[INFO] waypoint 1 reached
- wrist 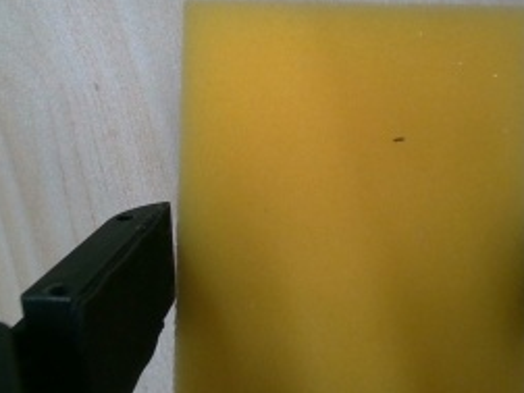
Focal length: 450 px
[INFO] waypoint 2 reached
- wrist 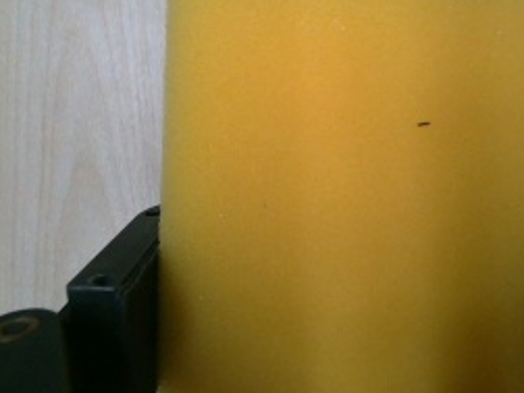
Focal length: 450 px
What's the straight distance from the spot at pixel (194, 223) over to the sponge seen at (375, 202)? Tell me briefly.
Around 30 millimetres, point to point.
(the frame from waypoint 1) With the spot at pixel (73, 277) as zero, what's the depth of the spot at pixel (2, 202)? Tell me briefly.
By about 61 millimetres.
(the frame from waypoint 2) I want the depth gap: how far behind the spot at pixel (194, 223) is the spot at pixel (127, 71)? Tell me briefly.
Around 79 millimetres, I think.
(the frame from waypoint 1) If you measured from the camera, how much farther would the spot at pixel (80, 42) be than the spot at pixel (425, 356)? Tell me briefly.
53 millimetres behind.
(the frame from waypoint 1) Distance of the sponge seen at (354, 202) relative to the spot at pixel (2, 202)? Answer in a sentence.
It's about 100 millimetres.
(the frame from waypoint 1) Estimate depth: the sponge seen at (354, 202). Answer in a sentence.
That's 74 millimetres.
